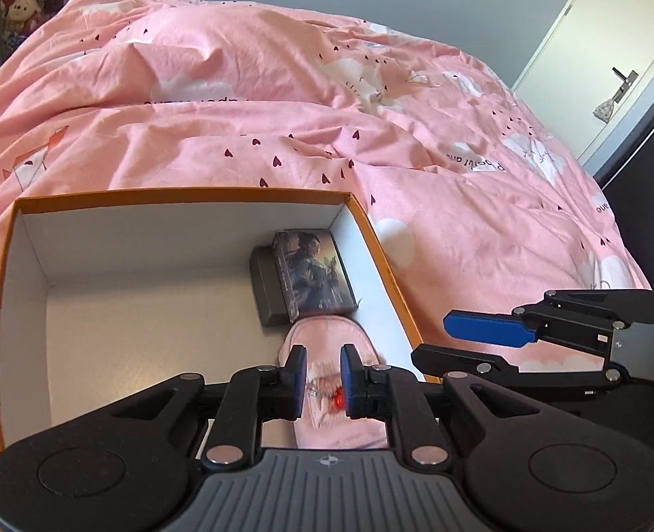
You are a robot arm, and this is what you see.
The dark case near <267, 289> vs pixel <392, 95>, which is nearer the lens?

The dark case near <267, 289>

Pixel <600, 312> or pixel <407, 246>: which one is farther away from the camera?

Pixel <407, 246>

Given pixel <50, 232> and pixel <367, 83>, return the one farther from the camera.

Pixel <367, 83>

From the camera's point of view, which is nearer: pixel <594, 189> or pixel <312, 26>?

Pixel <312, 26>

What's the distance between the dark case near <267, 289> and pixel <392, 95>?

About 0.592 m

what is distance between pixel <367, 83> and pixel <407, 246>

About 0.437 m

